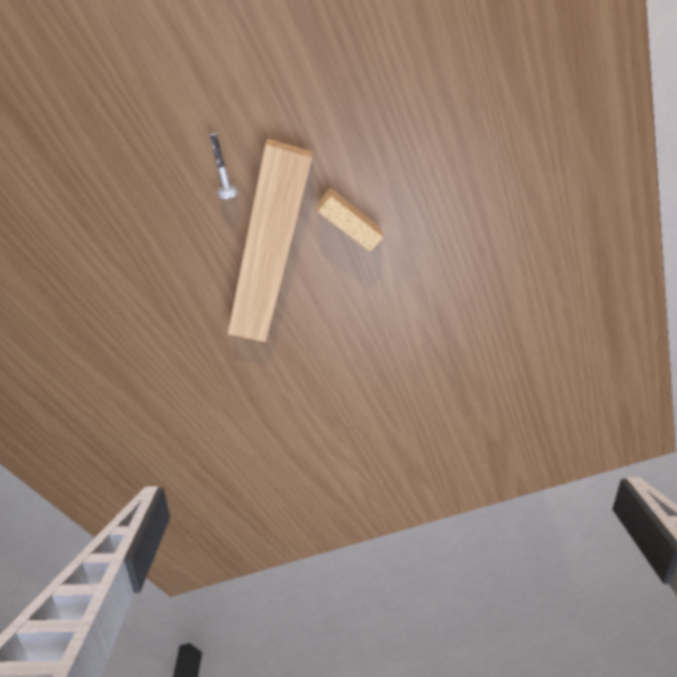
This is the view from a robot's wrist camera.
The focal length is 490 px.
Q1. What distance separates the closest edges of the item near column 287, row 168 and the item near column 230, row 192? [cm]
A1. Around 1.3 cm.

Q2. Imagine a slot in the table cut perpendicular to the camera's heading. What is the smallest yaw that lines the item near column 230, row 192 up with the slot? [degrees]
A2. Around 83°.

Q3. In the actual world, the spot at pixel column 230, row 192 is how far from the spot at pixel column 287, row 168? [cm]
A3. Around 4.8 cm.

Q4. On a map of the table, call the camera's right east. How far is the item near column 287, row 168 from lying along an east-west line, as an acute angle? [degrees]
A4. Around 74°.

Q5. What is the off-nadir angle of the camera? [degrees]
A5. Around 35°.

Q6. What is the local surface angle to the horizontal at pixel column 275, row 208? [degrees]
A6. Around 0°.

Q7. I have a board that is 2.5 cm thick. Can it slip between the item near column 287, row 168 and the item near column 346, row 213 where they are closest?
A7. No.

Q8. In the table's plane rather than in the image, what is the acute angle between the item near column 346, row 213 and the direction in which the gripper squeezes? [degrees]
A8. Around 41°.

